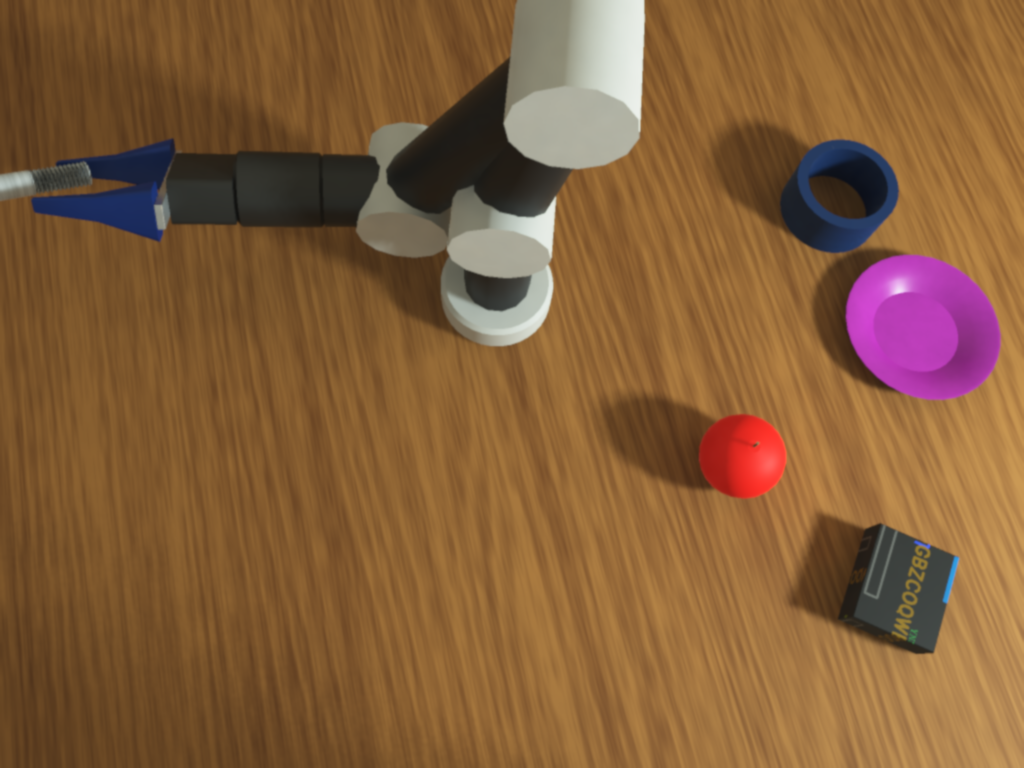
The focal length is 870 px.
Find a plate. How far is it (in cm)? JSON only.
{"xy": [923, 327], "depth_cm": 82.7}
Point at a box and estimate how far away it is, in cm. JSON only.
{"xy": [899, 589], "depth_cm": 71.9}
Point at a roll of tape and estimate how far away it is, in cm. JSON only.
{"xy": [852, 172], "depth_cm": 86.2}
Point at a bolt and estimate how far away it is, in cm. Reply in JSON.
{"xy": [43, 180], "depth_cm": 69.0}
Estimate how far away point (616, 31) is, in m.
0.48
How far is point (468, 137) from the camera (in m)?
0.58
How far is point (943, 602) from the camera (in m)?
0.72
